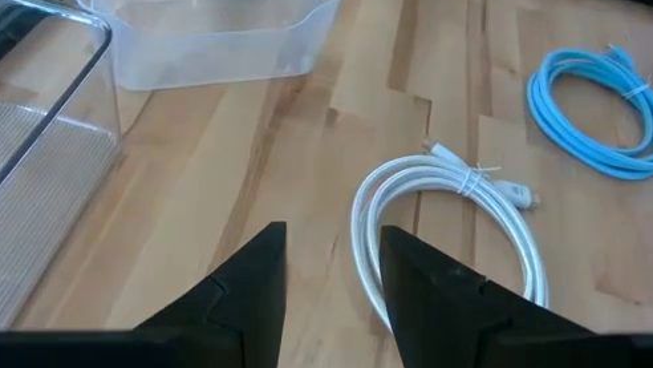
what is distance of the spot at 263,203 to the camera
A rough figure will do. 12 in
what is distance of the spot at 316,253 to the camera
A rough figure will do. 12 in
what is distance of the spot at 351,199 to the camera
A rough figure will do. 13 in
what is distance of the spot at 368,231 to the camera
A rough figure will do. 11 in
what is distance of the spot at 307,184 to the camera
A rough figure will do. 13 in
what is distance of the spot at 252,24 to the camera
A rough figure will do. 16 in
